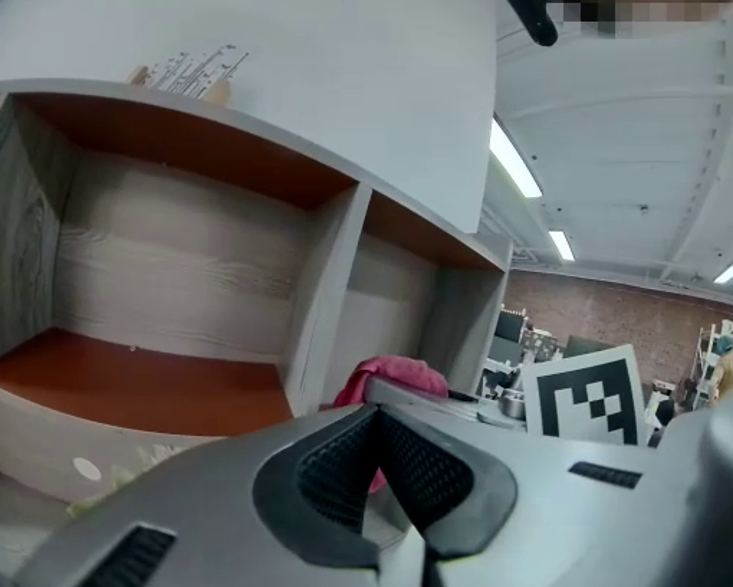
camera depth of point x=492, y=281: 30.1cm
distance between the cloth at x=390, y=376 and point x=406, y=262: 22.4cm
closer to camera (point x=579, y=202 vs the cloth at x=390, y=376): The cloth at x=390, y=376
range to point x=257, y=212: 23.4cm
